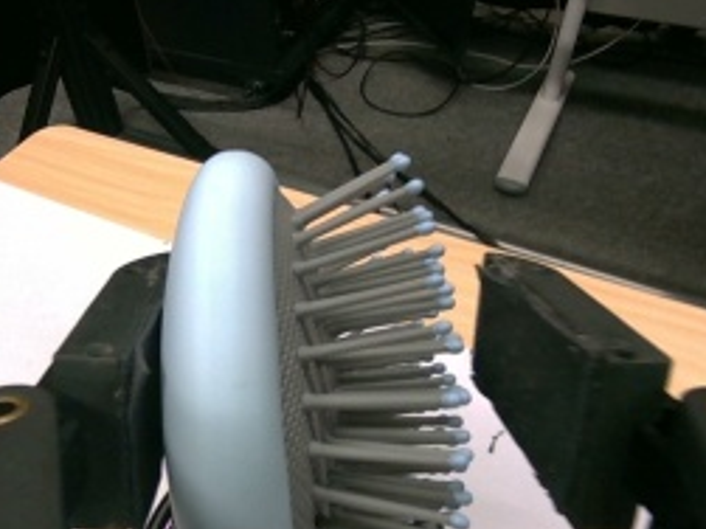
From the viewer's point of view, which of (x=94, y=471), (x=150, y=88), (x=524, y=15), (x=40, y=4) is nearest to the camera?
(x=94, y=471)

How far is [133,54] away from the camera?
4.728ft

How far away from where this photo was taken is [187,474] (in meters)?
0.071

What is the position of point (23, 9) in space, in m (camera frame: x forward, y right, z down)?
(1.209, -0.695, -0.540)

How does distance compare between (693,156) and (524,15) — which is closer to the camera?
(693,156)

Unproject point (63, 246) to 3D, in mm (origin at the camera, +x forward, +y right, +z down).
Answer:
(379, -189, -12)

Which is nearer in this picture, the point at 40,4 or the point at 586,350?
the point at 586,350

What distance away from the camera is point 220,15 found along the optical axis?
4.933 ft

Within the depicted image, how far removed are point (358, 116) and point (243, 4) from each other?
0.402 meters

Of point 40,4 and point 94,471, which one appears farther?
point 40,4

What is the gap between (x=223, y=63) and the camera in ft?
5.235

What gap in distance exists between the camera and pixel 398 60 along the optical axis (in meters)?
1.780

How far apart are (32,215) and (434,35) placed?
1400 mm

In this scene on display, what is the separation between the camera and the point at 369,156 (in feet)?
4.872

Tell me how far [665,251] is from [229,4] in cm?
112.6

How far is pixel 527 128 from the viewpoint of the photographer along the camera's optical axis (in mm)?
1511

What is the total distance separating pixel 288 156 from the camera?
4.909ft

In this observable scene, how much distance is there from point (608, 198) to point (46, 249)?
1.281 m

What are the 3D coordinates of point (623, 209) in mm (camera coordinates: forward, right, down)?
(1381, 569, -118)

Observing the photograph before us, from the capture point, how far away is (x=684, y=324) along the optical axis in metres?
0.376

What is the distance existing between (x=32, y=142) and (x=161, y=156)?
0.387 feet

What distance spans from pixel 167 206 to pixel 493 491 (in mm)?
288

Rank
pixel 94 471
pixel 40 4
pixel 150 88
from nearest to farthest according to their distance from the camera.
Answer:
pixel 94 471
pixel 40 4
pixel 150 88
